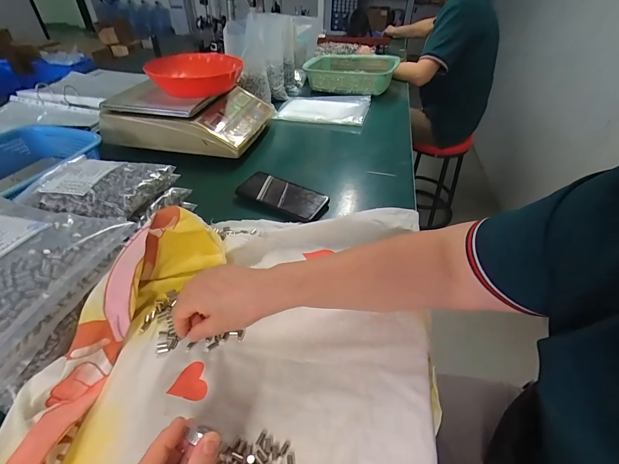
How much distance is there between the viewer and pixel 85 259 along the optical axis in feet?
1.139

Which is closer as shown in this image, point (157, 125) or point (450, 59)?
point (157, 125)

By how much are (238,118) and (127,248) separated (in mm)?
456

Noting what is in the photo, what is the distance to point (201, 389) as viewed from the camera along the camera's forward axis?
325 millimetres

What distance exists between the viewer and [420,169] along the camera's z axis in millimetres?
1778

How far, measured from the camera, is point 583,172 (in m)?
1.801

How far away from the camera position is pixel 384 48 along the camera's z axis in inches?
61.51

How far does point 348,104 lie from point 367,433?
33.38 inches

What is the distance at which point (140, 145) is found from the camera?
0.702 metres

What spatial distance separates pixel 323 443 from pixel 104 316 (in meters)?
0.263

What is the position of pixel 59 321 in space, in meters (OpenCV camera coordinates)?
(-0.259, 0.093, 0.331)

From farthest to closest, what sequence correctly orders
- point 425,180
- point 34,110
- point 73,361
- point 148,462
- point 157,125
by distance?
point 425,180, point 34,110, point 157,125, point 73,361, point 148,462

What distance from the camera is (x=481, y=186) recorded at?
1757 millimetres

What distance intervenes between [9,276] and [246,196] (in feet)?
1.087

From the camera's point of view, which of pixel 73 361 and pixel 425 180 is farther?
pixel 425 180

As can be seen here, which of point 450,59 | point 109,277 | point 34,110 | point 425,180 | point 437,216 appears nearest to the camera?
point 109,277

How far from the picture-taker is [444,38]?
1087 mm

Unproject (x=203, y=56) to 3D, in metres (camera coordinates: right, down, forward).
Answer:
(-0.256, -0.424, 0.773)

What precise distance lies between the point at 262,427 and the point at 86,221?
0.309 m

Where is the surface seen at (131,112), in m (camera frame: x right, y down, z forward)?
(-0.366, -0.245, 0.658)

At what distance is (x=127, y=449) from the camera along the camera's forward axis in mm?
288

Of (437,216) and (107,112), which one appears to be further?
(437,216)

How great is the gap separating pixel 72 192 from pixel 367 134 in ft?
2.070
